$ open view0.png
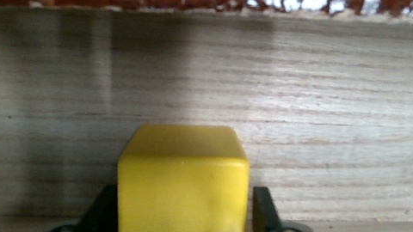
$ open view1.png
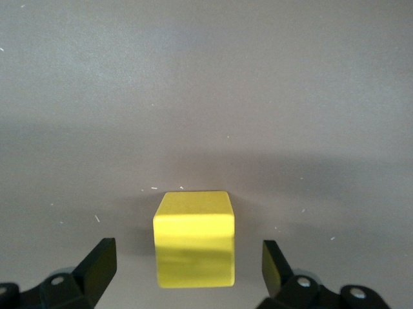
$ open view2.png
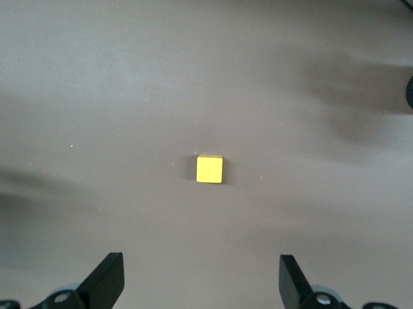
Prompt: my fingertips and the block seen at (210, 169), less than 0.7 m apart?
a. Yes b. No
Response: a

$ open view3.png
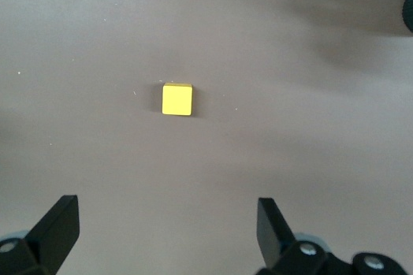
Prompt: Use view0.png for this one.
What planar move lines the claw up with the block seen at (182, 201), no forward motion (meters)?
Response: left by 0.001 m, then up by 0.019 m

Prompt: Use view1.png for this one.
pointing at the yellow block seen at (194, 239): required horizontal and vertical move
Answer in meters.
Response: right by 0.002 m, then up by 0.008 m

